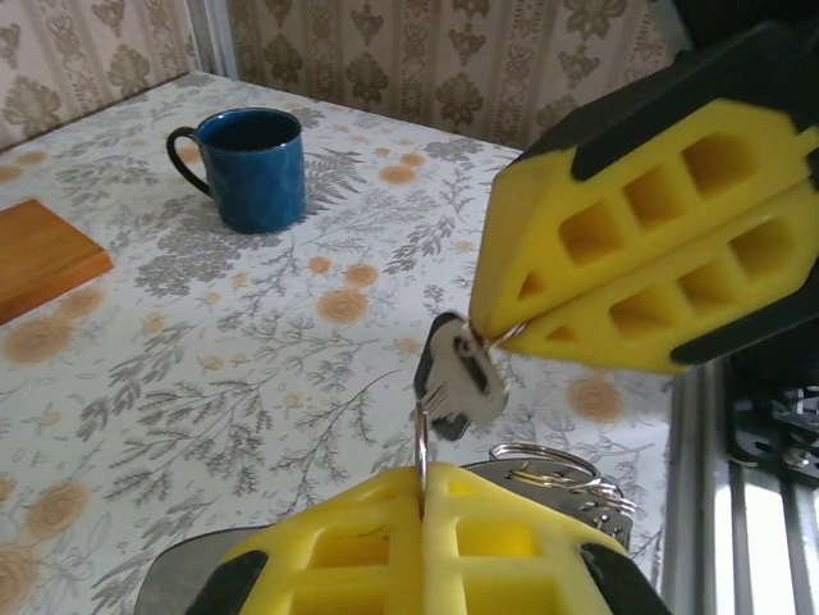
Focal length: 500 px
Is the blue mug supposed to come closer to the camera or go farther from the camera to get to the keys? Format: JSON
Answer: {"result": "closer"}
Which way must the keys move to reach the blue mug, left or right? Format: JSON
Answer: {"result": "left"}
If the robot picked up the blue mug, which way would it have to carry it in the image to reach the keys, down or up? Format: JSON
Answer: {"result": "down"}
